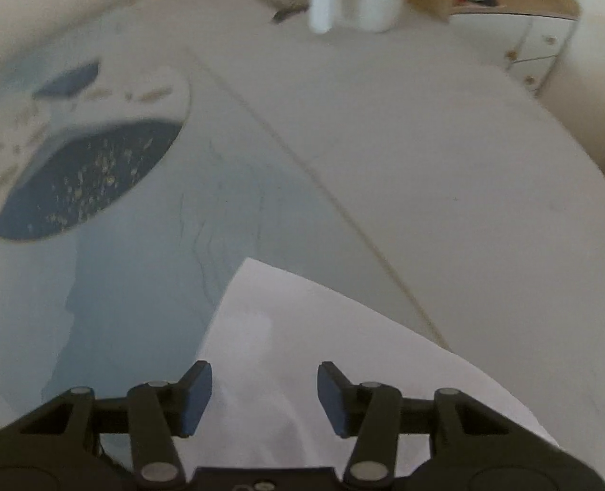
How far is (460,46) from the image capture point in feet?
1.036

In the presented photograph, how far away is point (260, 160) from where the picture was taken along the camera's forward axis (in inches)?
8.75

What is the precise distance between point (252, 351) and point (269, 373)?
0.042ft

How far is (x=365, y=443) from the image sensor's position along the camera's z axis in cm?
6.4

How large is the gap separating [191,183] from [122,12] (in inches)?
12.26

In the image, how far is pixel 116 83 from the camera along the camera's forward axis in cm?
25.7

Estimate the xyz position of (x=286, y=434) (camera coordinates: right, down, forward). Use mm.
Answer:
(-6, 80, 137)

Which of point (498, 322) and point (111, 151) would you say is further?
point (111, 151)

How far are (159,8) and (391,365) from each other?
0.425 m

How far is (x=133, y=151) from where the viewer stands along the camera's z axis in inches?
8.74

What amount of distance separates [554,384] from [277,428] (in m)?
0.173

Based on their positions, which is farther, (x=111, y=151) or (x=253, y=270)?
(x=111, y=151)

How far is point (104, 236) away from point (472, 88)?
1.056ft

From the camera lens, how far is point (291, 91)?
25.4cm

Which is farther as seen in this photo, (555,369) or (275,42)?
(275,42)

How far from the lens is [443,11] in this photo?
35.3cm

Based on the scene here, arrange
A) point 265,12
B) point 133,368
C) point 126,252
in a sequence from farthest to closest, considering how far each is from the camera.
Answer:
point 265,12 > point 126,252 > point 133,368

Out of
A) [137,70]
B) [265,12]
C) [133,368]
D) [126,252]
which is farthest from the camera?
[265,12]

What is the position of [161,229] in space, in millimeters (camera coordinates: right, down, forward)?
(-81, -11, 197)

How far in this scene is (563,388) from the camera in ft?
0.552

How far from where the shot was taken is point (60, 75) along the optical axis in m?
0.269

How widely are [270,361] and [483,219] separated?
166 mm

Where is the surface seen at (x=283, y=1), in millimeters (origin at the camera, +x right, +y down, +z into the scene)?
(-14, -272, 326)
